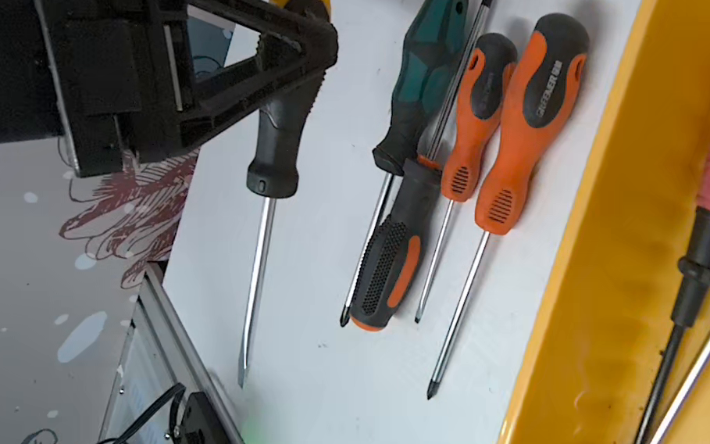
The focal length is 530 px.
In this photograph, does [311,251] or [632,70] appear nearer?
[632,70]

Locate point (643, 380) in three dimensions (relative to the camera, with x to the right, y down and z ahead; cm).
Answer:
(11.2, 5.8, 18.6)

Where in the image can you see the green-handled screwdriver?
(425, 66)

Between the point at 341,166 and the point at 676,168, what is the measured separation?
0.254 meters

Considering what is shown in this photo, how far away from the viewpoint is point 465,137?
25.7 centimetres

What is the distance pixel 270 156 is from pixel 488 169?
103 mm

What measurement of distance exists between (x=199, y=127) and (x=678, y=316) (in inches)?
7.20

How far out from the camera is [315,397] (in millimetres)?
380

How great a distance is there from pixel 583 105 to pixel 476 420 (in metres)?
0.155

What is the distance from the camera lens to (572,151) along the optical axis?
0.229 m

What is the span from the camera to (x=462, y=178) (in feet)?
0.868

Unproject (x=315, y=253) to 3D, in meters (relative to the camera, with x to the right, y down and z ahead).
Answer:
(-0.023, 0.021, 0.400)

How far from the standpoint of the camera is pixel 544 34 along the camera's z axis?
0.699 feet

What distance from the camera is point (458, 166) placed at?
0.866 feet

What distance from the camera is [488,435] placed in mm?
254

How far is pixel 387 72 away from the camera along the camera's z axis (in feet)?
1.163

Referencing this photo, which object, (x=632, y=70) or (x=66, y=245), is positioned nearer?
(x=632, y=70)

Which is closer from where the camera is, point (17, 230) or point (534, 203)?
point (534, 203)
